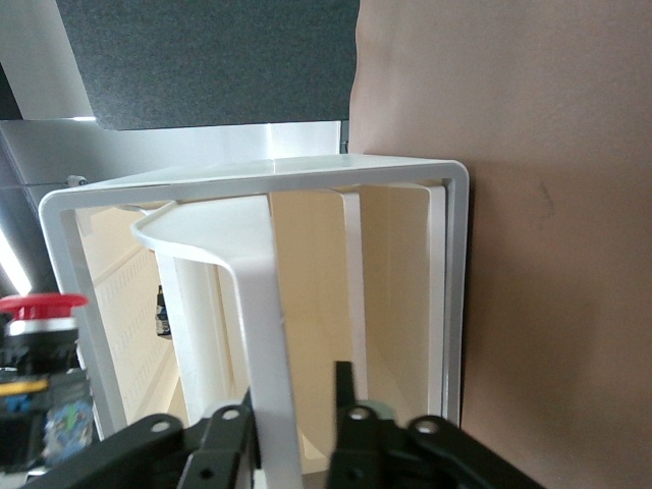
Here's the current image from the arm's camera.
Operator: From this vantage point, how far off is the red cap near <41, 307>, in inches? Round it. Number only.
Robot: 10
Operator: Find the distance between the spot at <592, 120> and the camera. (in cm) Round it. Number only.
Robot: 18
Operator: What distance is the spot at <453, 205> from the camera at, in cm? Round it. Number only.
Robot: 29
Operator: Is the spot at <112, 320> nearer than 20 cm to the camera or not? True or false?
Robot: false
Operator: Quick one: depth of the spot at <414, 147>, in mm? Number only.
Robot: 404
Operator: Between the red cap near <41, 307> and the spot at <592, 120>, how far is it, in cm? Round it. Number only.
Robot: 33
